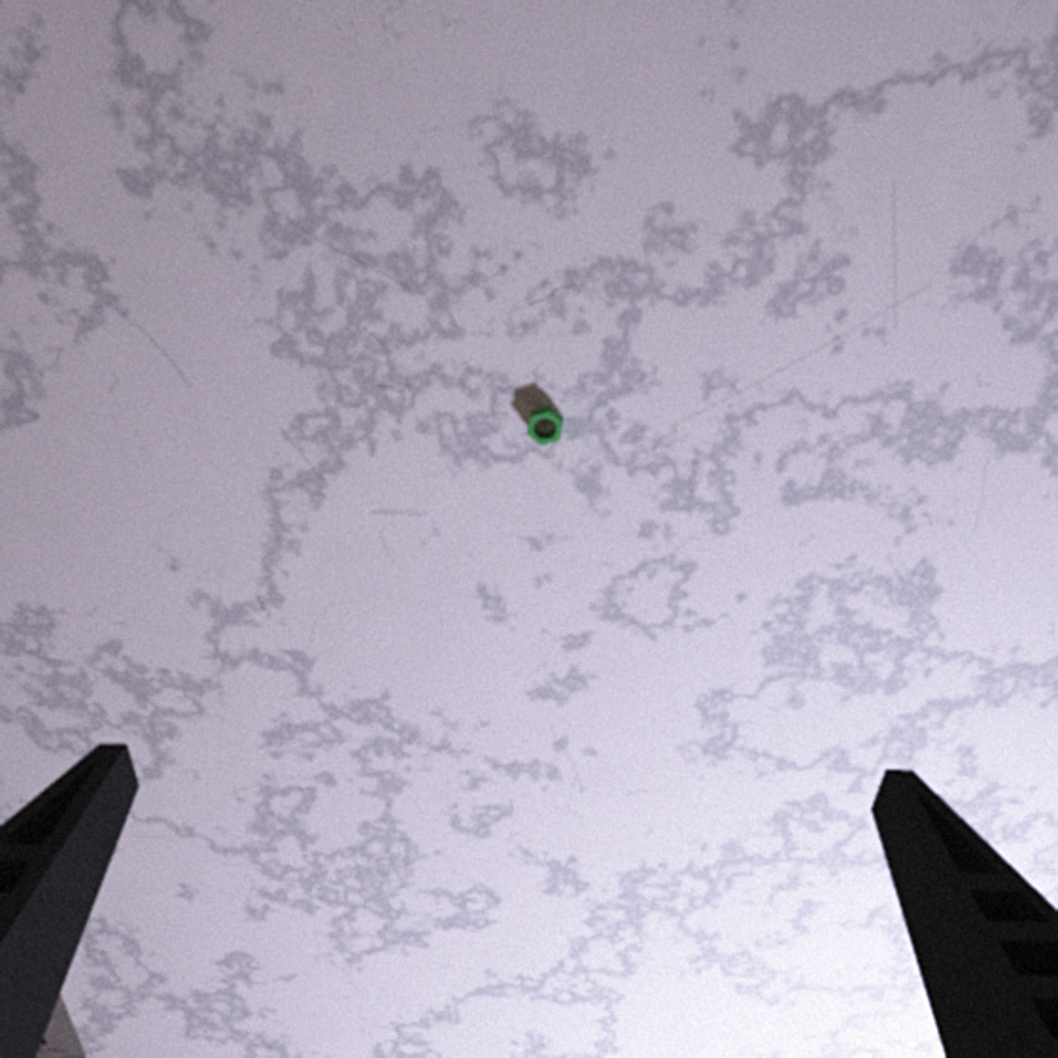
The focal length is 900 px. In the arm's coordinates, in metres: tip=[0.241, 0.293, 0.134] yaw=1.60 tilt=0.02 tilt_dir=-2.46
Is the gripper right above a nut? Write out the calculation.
Nut: at (545, 435)
Spot straight below the gripper: (529, 371)
Gap right in the picture ≈ 0.005 m
Gap up in the picture ≈ -0.018 m
Picture right, in the arm's axes = (cos(yaw), sin(yaw)) = (cos(1.60), sin(1.60)) = (-0.029, 1.000)
Picture up, in the arm's axes = (-sin(yaw), cos(yaw)) = (-1.000, -0.029)
Move = gap right × picture right + gap up × picture up = 0.005 × (-0.029, 1.000) + (-0.018) × (-1.000, -0.029) = (0.018, 0.006) m
New position = tip + move = (0.241, 0.293) + (0.018, 0.006) = (0.259, 0.299) m
Distance to move = √(0.018² + 0.006²) = 0.019 m
Lined up (within 0.02 m)? 0.019 < 0.02, so yes
